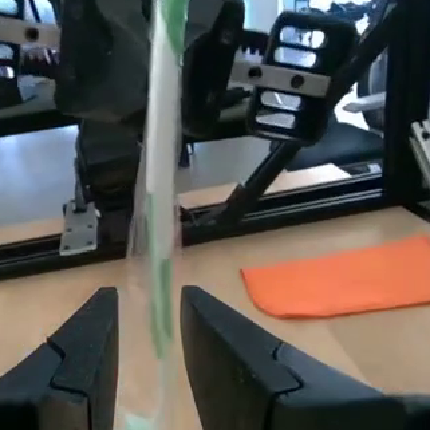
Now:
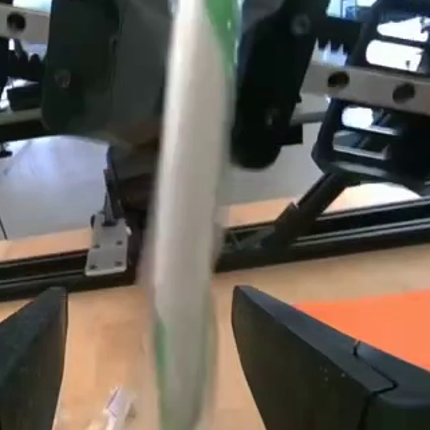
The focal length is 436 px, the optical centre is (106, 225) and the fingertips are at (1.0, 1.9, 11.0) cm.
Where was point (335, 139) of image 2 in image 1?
[257, 115]
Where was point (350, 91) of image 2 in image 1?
[263, 80]
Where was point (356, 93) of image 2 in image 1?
[267, 81]
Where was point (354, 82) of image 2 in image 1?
[265, 74]
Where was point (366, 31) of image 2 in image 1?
[272, 40]
